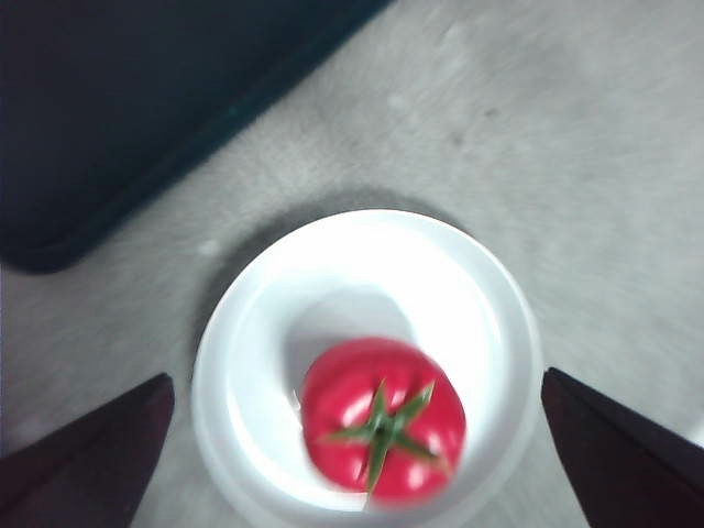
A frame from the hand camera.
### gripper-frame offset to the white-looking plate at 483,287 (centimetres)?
right by 6.8 centimetres, down by 3.9 centimetres and forward by 15.3 centimetres

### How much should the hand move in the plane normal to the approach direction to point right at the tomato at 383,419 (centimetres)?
right by 0.9 centimetres and down by 7.2 centimetres

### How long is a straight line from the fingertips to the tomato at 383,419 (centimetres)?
10.8 centimetres

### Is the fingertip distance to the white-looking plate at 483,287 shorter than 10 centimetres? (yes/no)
no

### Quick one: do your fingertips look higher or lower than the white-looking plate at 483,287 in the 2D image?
lower

